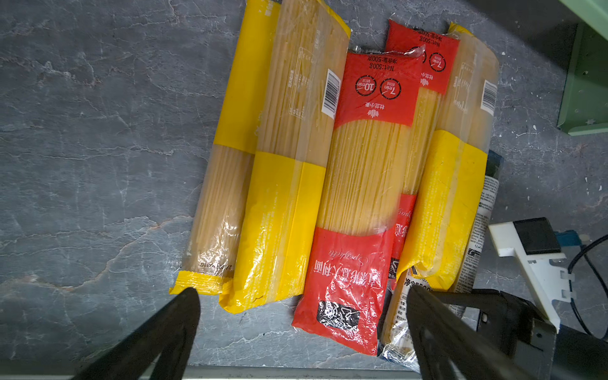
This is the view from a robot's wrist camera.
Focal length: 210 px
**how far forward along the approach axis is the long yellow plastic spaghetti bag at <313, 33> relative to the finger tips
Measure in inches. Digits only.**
6.3

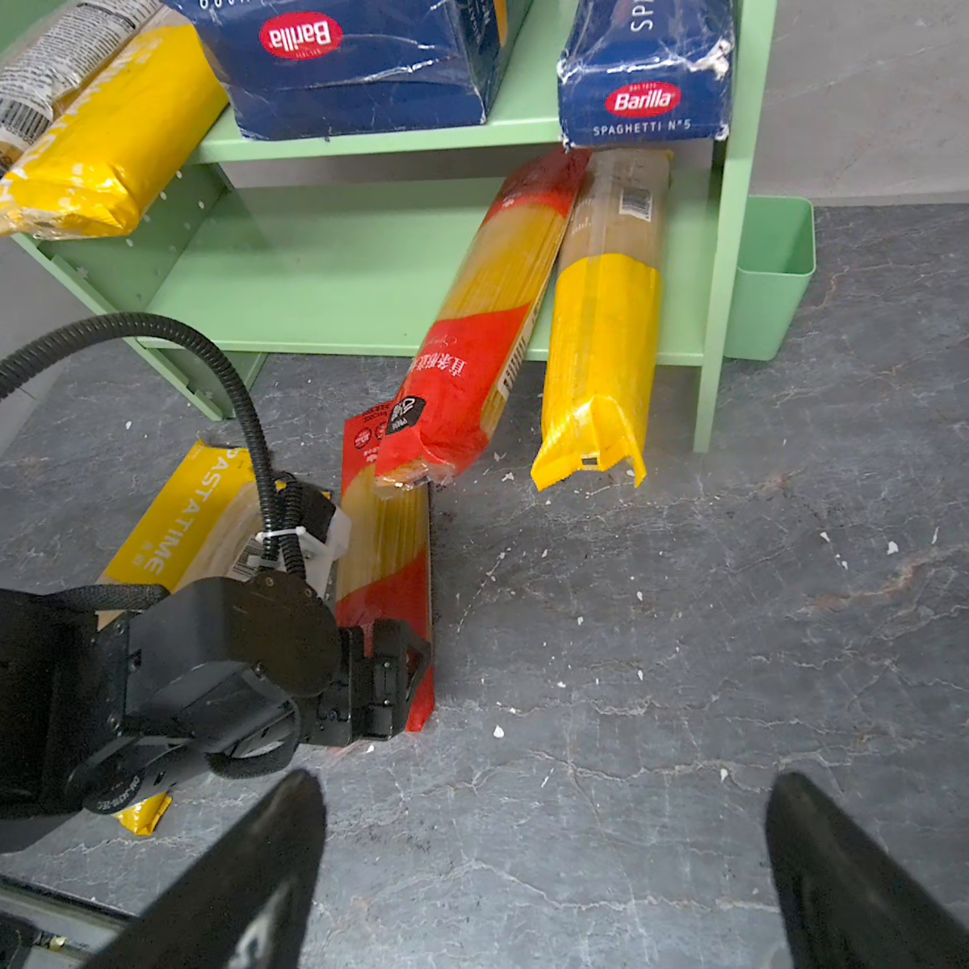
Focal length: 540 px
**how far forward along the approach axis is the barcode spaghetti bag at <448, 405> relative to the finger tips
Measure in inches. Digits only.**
10.2

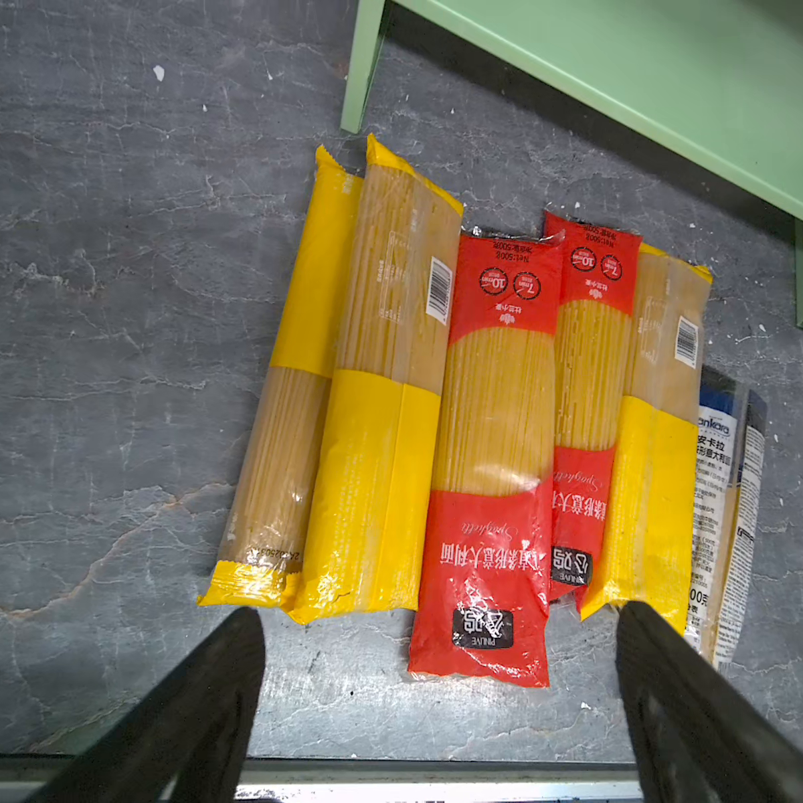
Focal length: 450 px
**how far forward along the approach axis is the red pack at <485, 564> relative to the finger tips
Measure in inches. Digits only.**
5.5

